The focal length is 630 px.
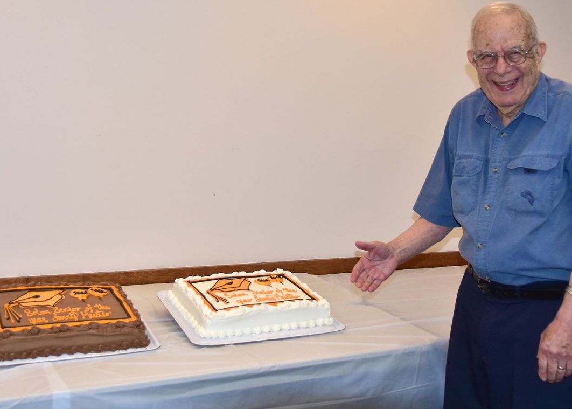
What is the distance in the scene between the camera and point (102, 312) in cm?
165

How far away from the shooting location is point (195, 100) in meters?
2.27

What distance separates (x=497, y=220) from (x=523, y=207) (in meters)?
0.07

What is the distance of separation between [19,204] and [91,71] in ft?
1.64

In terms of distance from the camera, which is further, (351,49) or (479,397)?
(351,49)

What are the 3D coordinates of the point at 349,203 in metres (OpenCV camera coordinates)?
(0.27, 0.00, 2.65)

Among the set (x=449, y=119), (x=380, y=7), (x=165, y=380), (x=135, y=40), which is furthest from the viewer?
(x=380, y=7)

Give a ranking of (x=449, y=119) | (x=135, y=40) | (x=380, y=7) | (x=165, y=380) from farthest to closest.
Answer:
1. (x=380, y=7)
2. (x=135, y=40)
3. (x=449, y=119)
4. (x=165, y=380)

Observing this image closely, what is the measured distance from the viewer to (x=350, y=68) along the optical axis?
2.54 m

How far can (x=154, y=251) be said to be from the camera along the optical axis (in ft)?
7.59

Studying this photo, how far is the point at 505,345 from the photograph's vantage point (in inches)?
59.9

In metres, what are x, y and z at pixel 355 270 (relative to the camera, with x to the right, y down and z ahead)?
(0.21, 0.20, 1.90)

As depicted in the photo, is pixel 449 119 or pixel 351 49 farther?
pixel 351 49

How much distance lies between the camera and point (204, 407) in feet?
4.98

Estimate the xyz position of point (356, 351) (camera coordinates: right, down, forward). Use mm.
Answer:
(191, 397, 1702)

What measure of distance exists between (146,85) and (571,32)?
203 cm

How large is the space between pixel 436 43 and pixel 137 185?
4.62 ft

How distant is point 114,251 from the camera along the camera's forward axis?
2254 millimetres

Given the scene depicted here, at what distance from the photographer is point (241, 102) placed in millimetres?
2351

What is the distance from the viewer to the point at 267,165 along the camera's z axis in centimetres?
245

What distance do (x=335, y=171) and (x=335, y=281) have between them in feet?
1.49

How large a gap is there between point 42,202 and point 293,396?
1097mm
